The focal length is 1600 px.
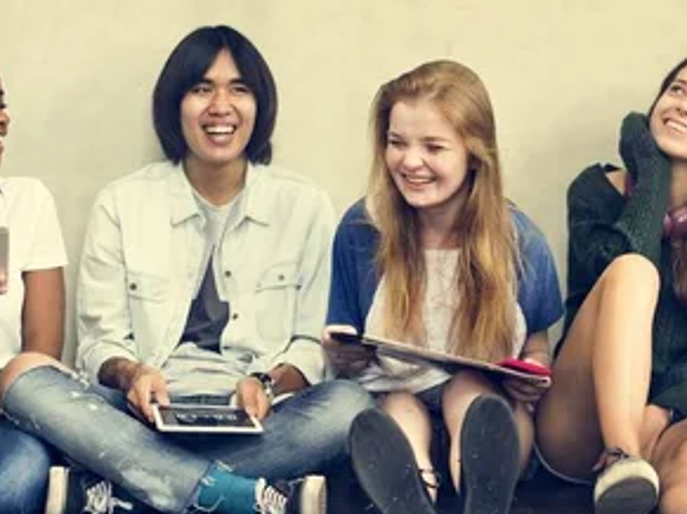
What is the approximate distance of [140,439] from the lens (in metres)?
3.41

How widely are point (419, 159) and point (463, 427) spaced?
70cm

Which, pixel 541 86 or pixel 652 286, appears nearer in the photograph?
pixel 652 286

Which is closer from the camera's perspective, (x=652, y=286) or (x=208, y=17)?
(x=652, y=286)

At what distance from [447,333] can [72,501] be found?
880mm

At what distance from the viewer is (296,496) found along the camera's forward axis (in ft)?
10.6

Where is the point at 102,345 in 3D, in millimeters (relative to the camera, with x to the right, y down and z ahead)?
(-556, 205, 3754)

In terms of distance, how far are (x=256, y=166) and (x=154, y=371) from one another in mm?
669

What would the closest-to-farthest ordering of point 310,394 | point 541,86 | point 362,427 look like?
point 362,427 → point 310,394 → point 541,86

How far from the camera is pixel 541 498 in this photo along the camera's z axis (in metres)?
3.70

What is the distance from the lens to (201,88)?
3808mm

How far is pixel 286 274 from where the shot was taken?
3.84m

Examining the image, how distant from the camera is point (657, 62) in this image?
13.8 feet

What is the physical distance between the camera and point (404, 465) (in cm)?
297

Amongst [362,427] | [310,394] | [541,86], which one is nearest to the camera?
[362,427]

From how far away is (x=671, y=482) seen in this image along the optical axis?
3.30 meters

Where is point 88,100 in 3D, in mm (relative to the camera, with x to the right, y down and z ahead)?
(-669, -413, 4274)

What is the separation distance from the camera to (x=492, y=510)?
301 centimetres

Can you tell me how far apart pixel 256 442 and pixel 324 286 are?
0.53 m

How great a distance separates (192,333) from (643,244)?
1085mm

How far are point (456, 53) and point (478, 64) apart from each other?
2.5 inches

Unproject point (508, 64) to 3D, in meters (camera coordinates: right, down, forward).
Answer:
(0.44, -0.51, 4.23)

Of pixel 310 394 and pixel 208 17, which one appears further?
pixel 208 17
